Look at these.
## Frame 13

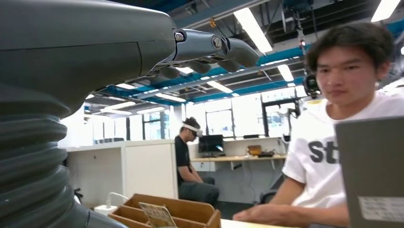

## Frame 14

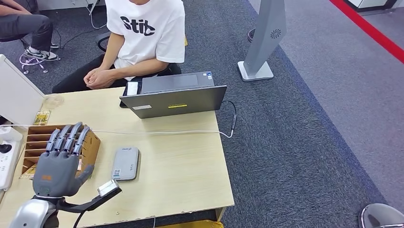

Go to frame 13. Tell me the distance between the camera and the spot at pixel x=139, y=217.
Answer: 0.350m
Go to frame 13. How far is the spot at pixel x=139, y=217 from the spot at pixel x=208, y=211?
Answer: 0.130m
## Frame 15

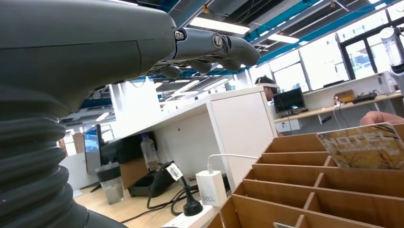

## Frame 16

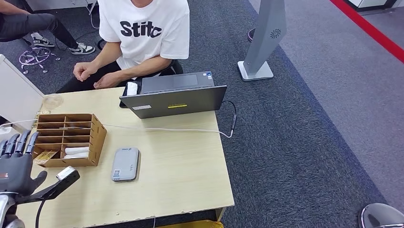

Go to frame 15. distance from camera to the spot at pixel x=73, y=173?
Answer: 1.389m
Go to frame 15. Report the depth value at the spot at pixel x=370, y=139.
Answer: 0.158m
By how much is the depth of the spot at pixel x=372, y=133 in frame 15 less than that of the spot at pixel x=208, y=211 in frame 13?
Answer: 0.146m
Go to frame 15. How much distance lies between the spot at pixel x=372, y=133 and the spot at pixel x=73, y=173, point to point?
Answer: 1.644m
